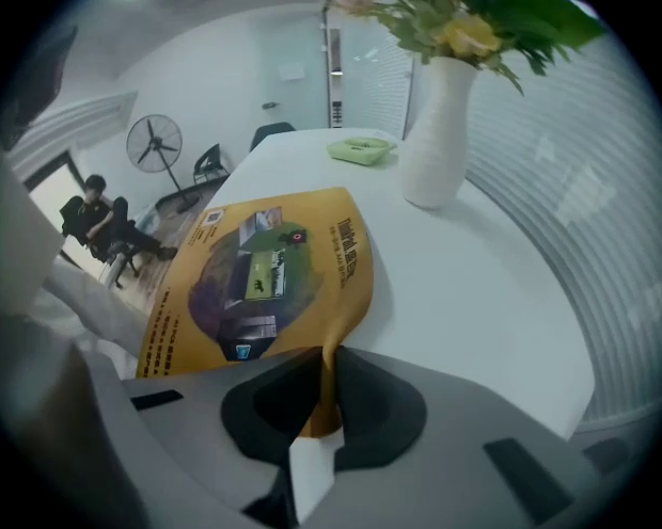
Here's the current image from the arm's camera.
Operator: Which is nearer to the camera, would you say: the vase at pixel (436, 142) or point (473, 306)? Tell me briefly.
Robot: Point (473, 306).
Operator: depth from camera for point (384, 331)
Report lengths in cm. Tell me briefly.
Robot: Roughly 12.5 cm from the viewpoint.
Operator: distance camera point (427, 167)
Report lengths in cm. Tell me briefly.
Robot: Depth: 17.8 cm.
